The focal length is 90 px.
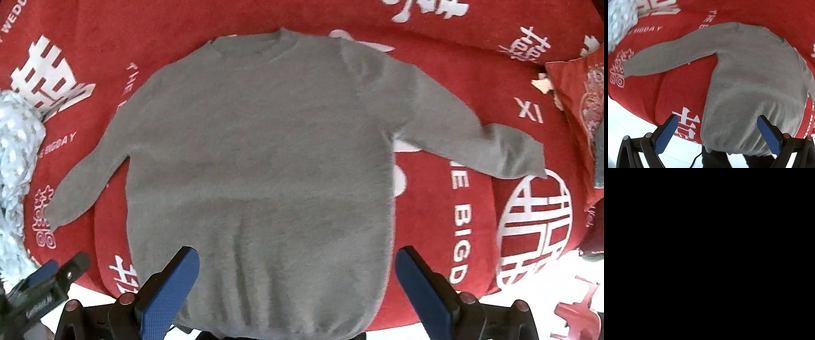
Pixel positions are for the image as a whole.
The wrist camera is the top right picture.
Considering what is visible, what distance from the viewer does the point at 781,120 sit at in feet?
0.586

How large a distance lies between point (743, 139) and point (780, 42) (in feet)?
1.091

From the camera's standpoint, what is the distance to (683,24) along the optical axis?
26.4 cm

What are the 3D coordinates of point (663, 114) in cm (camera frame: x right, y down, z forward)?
(-12.4, 7.7, 20.9)

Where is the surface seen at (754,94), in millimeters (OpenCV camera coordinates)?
(95, 24, 191)

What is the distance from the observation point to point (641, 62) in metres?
0.216

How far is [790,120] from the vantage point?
7.00 inches

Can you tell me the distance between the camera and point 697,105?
7.82 inches

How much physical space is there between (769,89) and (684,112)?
20.8 cm

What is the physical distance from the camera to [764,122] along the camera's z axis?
0.272ft

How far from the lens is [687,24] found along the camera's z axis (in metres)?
0.263

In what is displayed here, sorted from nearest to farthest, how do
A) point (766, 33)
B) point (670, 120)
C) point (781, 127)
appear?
1. point (670, 120)
2. point (781, 127)
3. point (766, 33)

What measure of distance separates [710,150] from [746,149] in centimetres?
9.5

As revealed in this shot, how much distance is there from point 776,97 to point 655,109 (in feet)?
1.041

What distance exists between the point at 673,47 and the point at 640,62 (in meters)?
0.114

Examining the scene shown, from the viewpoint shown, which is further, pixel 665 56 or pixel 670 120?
pixel 665 56

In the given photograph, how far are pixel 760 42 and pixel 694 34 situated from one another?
194 mm

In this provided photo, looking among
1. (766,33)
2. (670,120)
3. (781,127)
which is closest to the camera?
(670,120)

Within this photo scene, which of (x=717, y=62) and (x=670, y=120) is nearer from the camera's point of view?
(x=670, y=120)

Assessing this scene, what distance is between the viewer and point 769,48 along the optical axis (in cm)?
22.8

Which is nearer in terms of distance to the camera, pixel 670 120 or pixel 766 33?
pixel 670 120

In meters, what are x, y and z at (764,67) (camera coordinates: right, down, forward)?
(0.137, -0.045, 0.209)

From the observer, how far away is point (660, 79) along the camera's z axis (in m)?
0.224
